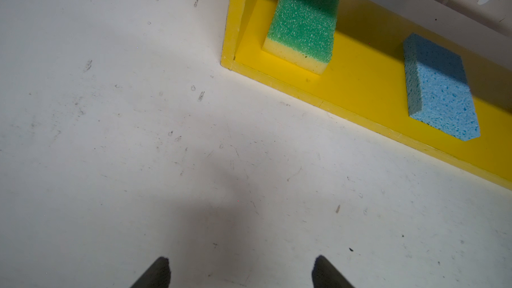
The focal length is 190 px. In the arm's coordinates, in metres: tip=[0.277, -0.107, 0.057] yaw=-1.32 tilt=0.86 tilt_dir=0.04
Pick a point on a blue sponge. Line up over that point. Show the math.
Blue sponge: at (441, 105)
Spot straight below the gripper: (224, 254)
Error right in the picture ≈ 0.231 m
Error up in the picture ≈ 0.135 m
Picture right, in the arm's axes = (cos(yaw), sin(yaw)) = (cos(-1.32), sin(-1.32)) = (0.248, -0.969)
Picture up, in the arm's axes = (-sin(yaw), cos(yaw)) = (0.969, 0.248)
Move = error right × picture right + error up × picture up = 0.231 × (0.248, -0.969) + 0.135 × (0.969, 0.248) = (0.188, -0.190) m
Goal = tip + move = (0.277, -0.107) + (0.188, -0.190) = (0.465, -0.297) m
Length of the move = √(0.188² + (-0.190)²) = 0.267 m
Lined up to begin with (within 0.02 m)? 0.267 ≥ 0.02, so no
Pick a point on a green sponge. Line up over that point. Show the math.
Green sponge: at (302, 30)
Spot straight below the gripper: (224, 254)
Error right in the picture ≈ 0.068 m
Error up in the picture ≈ 0.191 m
Picture right, in the arm's axes = (cos(yaw), sin(yaw)) = (cos(-1.32), sin(-1.32)) = (0.248, -0.969)
Picture up, in the arm's axes = (-sin(yaw), cos(yaw)) = (0.969, 0.248)
Move = error right × picture right + error up × picture up = 0.068 × (0.248, -0.969) + 0.191 × (0.969, 0.248) = (0.202, -0.019) m
Goal = tip + move = (0.277, -0.107) + (0.202, -0.019) = (0.479, -0.126) m
Length of the move = √(0.202² + (-0.019)²) = 0.203 m
Lined up to begin with (within 0.02 m)? 0.203 ≥ 0.02, so no
